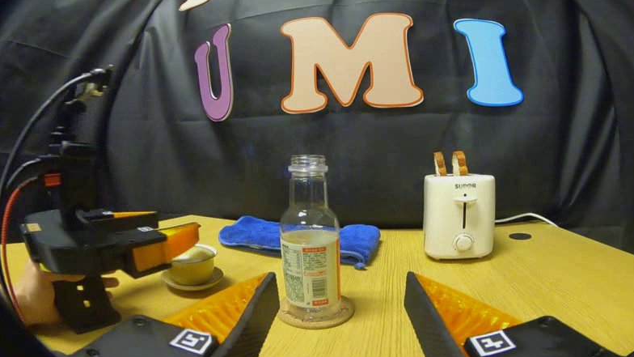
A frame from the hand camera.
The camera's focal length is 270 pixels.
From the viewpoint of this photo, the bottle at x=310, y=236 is 263 mm away.
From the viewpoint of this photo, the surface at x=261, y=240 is 528 mm away.
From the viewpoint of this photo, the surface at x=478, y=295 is 280 mm away.
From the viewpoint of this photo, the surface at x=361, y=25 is 645 mm away.
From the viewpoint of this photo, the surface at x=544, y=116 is 505 mm away.
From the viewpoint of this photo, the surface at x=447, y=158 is 625 mm away.
